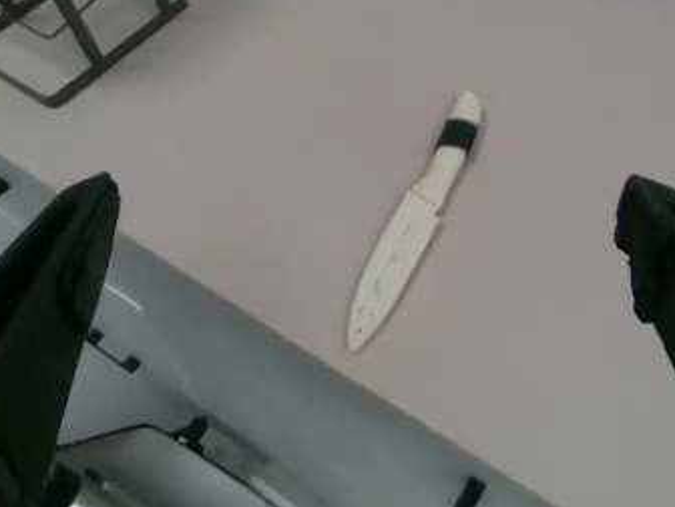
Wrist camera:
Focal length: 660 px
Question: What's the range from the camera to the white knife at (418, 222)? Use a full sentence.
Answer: The estimated depth of the white knife at (418, 222) from the camera is 406 mm.

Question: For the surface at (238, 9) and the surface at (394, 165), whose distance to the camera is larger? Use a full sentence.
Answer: Out of the surface at (238, 9) and the surface at (394, 165), the one further from the camera is the surface at (238, 9).

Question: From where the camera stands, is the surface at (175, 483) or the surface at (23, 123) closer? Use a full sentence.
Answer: When the surface at (175, 483) and the surface at (23, 123) are compared by distance to the camera, the closer is the surface at (23, 123).

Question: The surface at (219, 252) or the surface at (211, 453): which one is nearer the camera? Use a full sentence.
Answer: Between the surface at (219, 252) and the surface at (211, 453), the one more in the foreground is the surface at (219, 252).

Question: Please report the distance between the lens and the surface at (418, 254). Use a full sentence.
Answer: The surface at (418, 254) sits 395 mm from the camera.

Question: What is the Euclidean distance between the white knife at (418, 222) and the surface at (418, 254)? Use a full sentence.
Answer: The estimated distance from the surface at (418, 254) to the white knife at (418, 222) is 23 mm.

